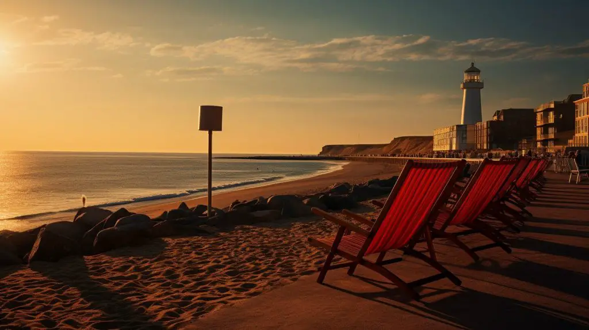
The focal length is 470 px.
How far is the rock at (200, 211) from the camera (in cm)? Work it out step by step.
Edges: (191, 209), (207, 209)
Real span ≈ 33.0 cm
Apparent span = 207 - 191 = 16 px
Distance from the camera = focal length * real span / apparent span = 470 * 33.0 / 16 = 969.4 cm
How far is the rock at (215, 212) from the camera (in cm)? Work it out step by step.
Edges: (207, 210), (225, 215)
Real span ≈ 34.7 cm
Apparent span = sqrt((225 - 207)^2 + (215 - 210)^2) = 19 px
Distance from the camera = focal length * real span / apparent span = 470 * 34.7 / 19 = 858.4 cm
